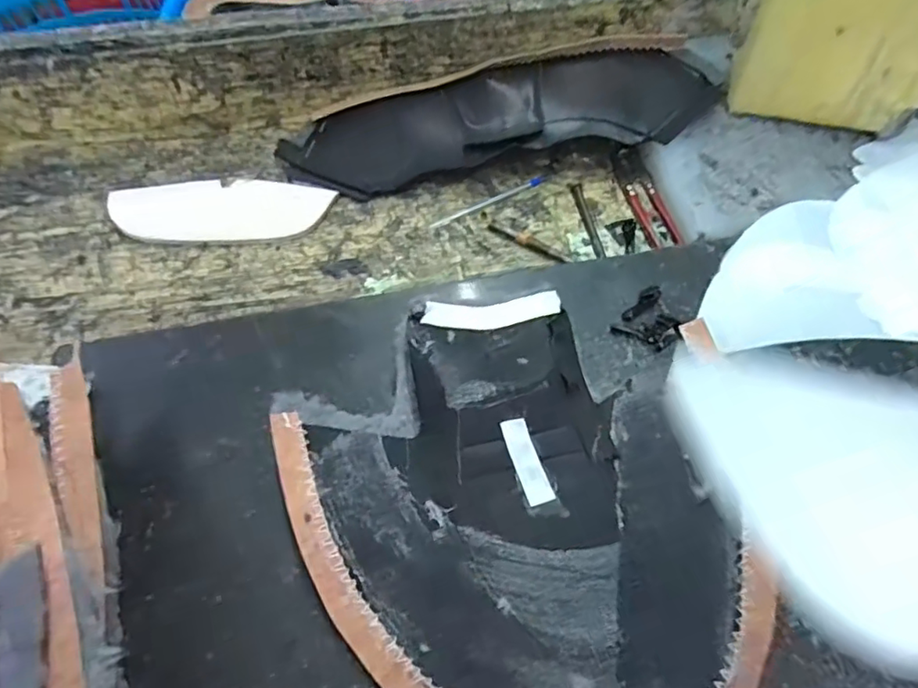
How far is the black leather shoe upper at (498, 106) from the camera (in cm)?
45.4
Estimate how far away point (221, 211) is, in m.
0.427
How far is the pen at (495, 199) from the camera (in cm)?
43.7
